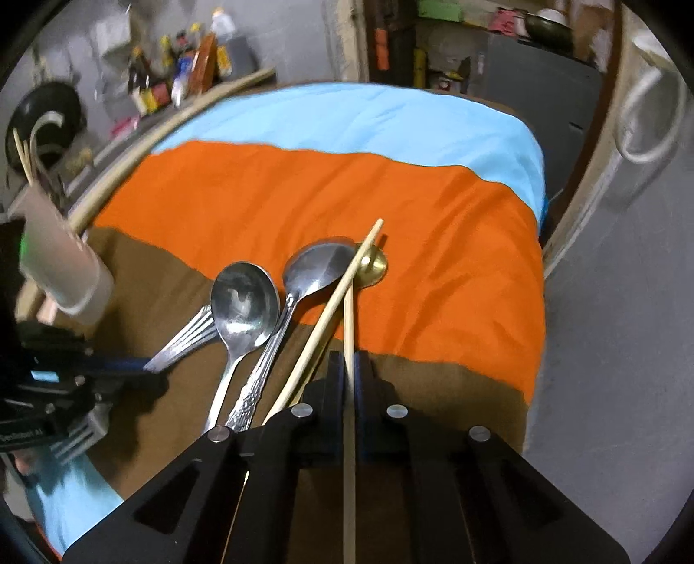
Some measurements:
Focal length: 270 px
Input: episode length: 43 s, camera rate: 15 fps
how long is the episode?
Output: 43 s
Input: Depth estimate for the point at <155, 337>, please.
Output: About 14 centimetres.
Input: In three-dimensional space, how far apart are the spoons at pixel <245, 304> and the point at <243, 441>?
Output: About 7 centimetres.
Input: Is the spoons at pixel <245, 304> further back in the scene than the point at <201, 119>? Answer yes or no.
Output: No.
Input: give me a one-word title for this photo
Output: utensils
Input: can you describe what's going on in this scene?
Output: a black gripper reaches over a surface covered with blue, orange and brown striped cloth, where some metal cutlery and wooden chopsticks are gathered. a whitish cup with sticks in it stands on the left, and bottles and cookware sit against a grey wall in the background.
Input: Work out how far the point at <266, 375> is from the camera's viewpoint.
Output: About 12 centimetres.
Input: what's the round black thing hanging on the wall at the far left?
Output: a frying pan or wok
